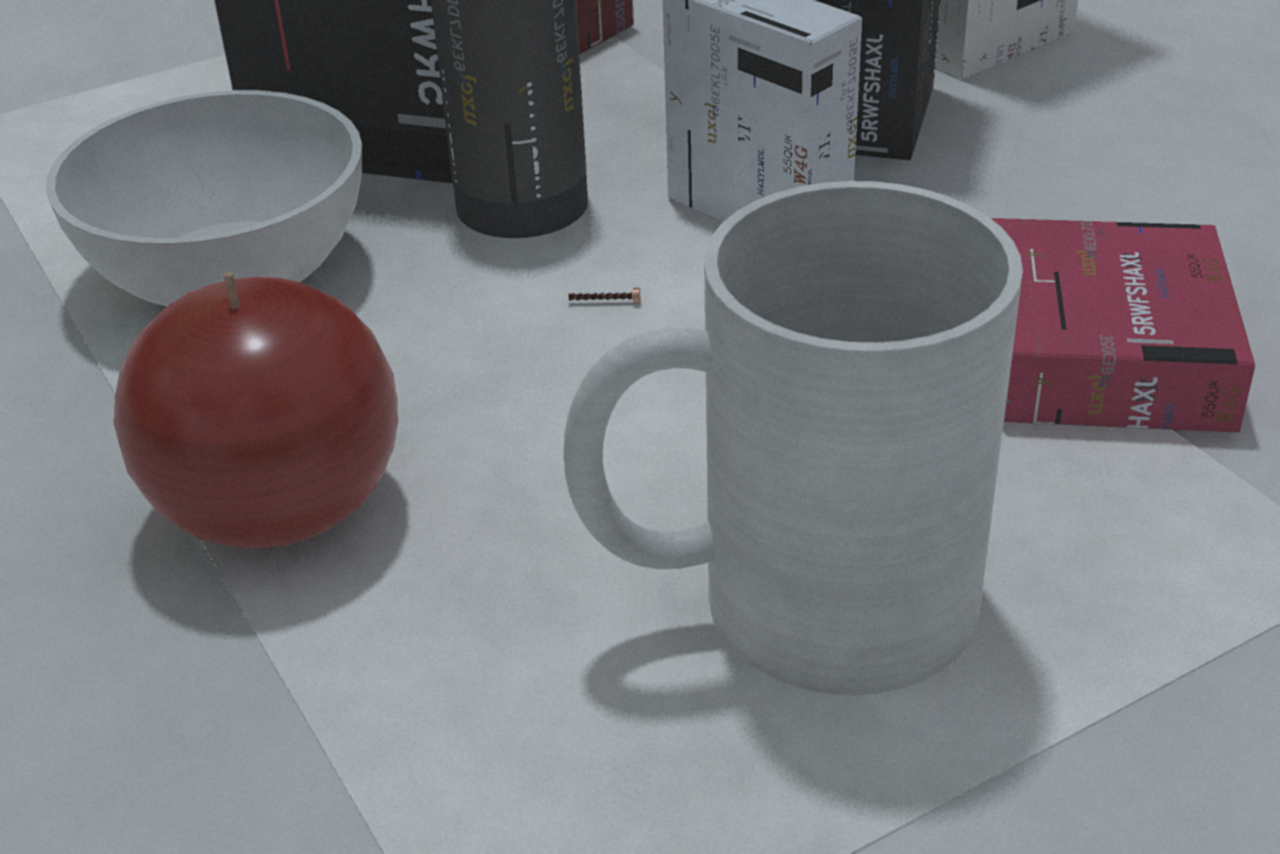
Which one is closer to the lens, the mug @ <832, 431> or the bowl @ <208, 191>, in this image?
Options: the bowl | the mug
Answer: the mug
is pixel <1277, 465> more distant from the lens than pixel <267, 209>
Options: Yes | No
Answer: No
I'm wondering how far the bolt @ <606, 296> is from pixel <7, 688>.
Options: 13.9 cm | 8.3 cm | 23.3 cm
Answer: 23.3 cm
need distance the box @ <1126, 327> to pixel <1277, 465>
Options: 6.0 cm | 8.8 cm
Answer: 6.0 cm
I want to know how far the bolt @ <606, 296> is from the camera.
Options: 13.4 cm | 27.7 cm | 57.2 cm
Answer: 57.2 cm
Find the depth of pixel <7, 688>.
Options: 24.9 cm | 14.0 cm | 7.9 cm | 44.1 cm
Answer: 44.1 cm
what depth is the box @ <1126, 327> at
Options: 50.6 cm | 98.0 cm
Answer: 50.6 cm
